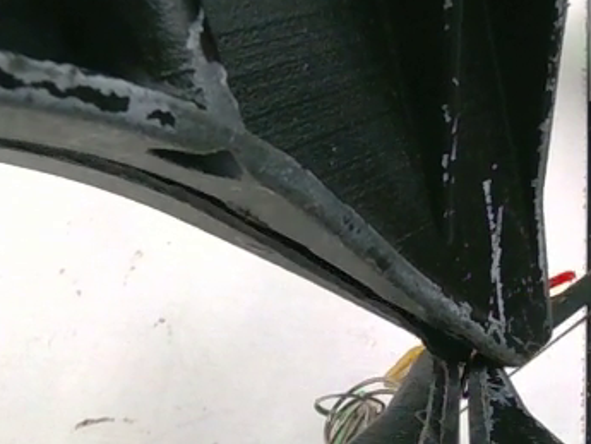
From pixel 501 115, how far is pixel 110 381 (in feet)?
1.016

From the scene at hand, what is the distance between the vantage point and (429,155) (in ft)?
0.345

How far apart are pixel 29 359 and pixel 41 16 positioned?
0.357 meters

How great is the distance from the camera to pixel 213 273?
403mm

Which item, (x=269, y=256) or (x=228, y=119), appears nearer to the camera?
(x=228, y=119)

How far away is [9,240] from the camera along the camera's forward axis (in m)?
0.435

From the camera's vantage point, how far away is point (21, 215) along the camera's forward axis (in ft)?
1.451

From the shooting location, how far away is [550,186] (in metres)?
0.393

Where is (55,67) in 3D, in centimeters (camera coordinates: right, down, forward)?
(-1.8, -1.2, 6.5)

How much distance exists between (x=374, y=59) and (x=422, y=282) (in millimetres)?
32

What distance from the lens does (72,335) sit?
40.1cm

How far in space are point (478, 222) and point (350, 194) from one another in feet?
0.089

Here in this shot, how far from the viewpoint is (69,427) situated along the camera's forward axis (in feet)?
1.234

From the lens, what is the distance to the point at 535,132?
0.373ft

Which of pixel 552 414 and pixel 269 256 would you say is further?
pixel 552 414

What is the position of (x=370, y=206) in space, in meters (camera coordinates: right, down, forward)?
(0.010, -0.002, 0.100)

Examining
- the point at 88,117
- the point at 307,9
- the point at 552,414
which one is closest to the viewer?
the point at 88,117
